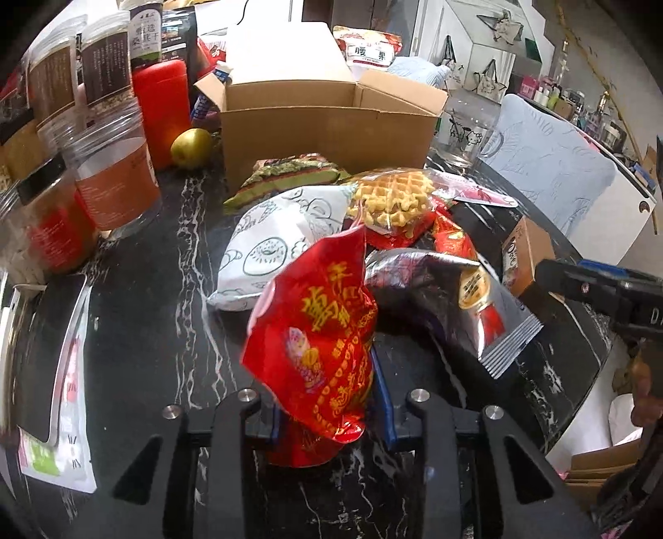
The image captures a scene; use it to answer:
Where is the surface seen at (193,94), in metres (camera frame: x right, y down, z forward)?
(-0.239, -0.325, 0.306)

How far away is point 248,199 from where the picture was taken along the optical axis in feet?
0.586

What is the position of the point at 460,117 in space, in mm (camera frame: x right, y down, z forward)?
(197, -245, 289)

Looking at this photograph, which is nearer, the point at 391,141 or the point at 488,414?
the point at 488,414

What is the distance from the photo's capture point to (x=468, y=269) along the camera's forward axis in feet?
0.357

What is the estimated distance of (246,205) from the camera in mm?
182

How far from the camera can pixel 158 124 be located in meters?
0.217

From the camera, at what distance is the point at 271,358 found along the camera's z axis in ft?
0.217

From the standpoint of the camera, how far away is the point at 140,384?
0.361ft

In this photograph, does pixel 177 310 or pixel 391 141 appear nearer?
pixel 177 310

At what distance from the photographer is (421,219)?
19.4 centimetres

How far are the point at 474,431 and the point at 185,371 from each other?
14.2 cm

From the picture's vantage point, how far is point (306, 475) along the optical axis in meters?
0.095

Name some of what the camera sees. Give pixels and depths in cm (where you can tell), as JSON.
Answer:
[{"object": "red canister", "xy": [159, 108], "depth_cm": 20.4}, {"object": "clear-wrapped waffle", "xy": [392, 199]}, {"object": "silver foil packet", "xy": [463, 307], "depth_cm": 10.5}, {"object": "yellow-green fruit", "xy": [191, 147], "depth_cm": 23.7}, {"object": "red snack packet", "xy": [319, 331], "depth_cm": 7.9}, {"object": "open cardboard box", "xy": [327, 128], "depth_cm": 20.6}]

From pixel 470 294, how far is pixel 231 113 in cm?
22.0

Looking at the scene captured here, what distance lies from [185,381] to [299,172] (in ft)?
0.498

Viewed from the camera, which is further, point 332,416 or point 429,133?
point 429,133

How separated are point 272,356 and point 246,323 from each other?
0.088 meters
